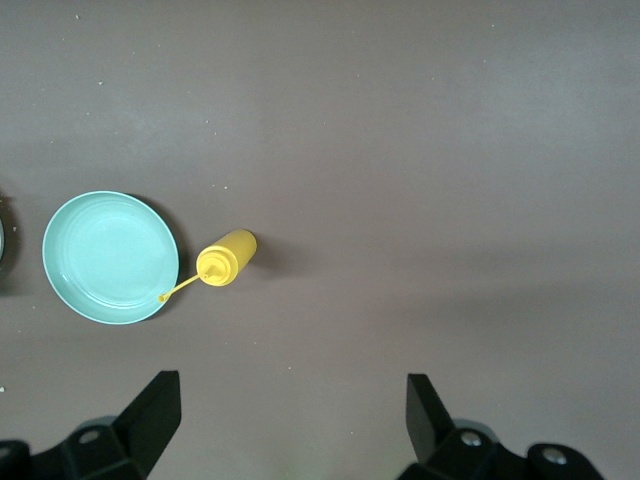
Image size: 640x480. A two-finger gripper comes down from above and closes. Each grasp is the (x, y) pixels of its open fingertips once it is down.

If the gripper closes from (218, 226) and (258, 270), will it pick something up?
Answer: No

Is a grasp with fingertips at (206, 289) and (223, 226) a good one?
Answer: Yes

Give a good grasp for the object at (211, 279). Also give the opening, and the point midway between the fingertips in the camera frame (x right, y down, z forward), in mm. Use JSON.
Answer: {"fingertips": [[204, 239], [242, 283]], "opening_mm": 68, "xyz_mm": [-115, 23, 451]}

